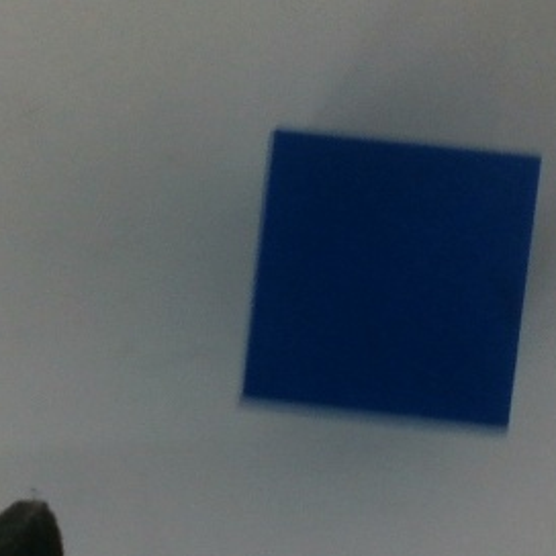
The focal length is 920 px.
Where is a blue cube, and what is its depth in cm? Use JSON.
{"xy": [391, 279], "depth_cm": 16.6}
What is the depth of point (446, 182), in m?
0.167
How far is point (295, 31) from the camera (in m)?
0.216
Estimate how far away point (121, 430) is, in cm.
22.0
